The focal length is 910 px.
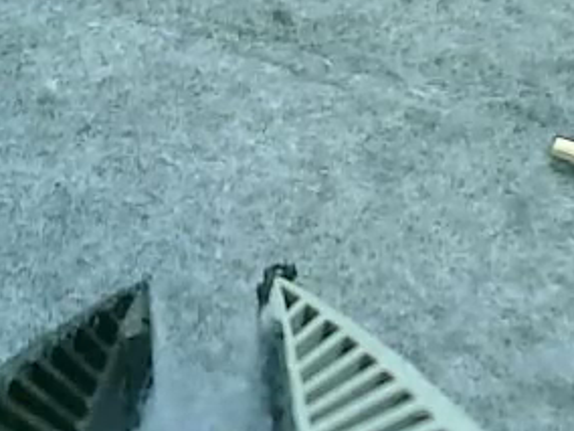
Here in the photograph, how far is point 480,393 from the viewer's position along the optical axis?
18.3 centimetres

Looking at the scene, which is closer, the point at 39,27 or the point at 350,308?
the point at 350,308

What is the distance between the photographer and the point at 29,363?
0.119m

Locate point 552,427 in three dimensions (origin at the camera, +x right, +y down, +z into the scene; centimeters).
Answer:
(4.9, 3.9, 17.8)

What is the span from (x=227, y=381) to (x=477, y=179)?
0.070 m

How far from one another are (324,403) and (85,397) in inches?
1.18

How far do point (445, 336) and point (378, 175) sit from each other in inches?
1.57

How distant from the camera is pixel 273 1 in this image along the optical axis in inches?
9.29

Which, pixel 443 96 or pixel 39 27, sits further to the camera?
pixel 39 27

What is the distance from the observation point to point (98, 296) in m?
0.201

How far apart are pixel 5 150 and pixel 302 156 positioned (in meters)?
0.075

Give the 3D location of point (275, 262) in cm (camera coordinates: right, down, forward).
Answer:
(-0.2, 1.0, 20.0)

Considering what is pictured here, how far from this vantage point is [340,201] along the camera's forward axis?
0.205 metres

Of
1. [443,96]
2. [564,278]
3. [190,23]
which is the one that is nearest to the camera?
[564,278]

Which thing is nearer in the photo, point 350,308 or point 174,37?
point 350,308

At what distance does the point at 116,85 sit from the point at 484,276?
0.101 meters

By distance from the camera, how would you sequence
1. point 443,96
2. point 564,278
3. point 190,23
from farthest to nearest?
point 190,23, point 443,96, point 564,278

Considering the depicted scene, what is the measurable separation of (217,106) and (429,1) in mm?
59

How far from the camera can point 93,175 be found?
8.50 inches

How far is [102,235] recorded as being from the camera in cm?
20.8

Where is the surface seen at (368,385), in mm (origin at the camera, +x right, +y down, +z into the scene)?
(10, 20, 113)

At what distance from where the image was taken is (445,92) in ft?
0.709

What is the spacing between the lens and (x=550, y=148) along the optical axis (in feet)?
0.676
